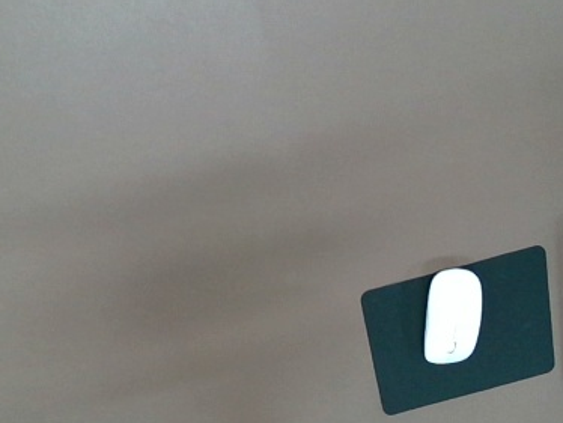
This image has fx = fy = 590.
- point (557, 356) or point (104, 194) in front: point (104, 194)
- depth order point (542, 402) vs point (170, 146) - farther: point (542, 402)
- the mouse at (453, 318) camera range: 0.630 m
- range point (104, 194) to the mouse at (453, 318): 0.386 m
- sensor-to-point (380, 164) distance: 0.591 m
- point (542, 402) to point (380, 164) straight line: 0.363 m
